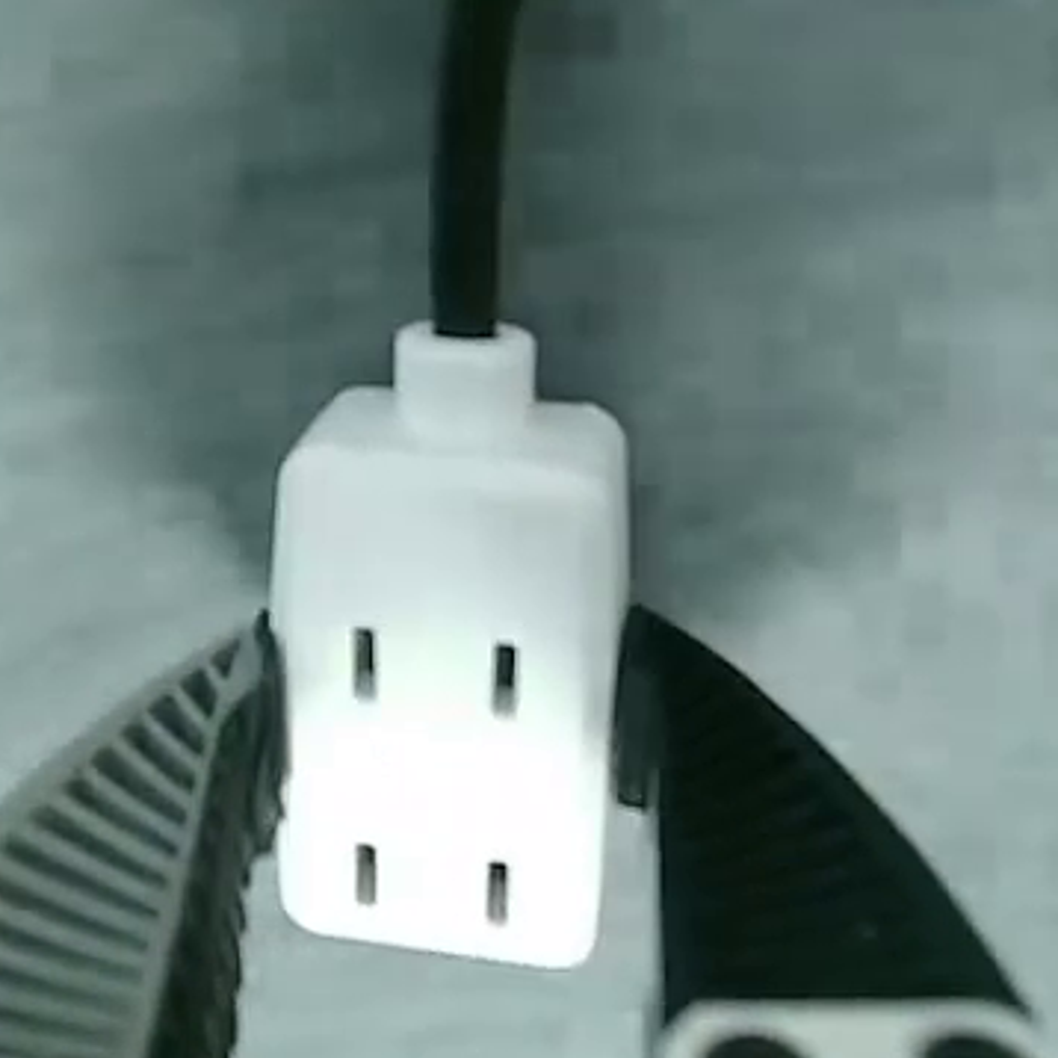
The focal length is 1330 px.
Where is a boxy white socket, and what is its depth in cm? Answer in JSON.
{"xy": [444, 527], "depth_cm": 11.3}
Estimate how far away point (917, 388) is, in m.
0.134
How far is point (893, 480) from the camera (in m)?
0.137
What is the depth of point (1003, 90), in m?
0.124
